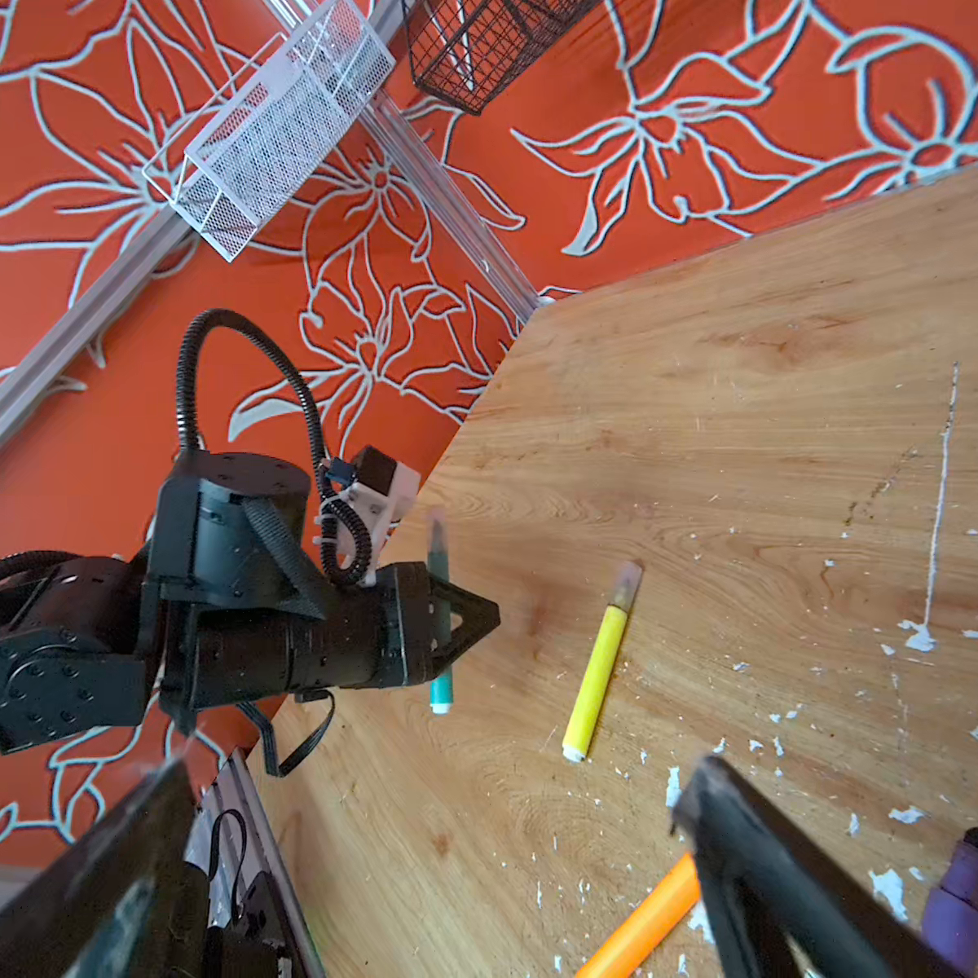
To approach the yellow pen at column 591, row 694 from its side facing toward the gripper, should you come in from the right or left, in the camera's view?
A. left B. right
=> A. left
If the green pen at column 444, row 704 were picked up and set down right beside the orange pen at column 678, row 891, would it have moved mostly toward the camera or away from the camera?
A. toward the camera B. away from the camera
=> A. toward the camera
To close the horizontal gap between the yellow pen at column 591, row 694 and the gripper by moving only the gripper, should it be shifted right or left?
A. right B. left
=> A. right
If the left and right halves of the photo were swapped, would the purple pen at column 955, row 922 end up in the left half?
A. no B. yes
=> B. yes
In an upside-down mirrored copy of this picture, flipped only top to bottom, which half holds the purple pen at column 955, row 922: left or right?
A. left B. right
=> B. right
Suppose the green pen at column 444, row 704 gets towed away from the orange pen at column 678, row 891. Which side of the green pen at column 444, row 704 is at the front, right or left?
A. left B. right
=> A. left
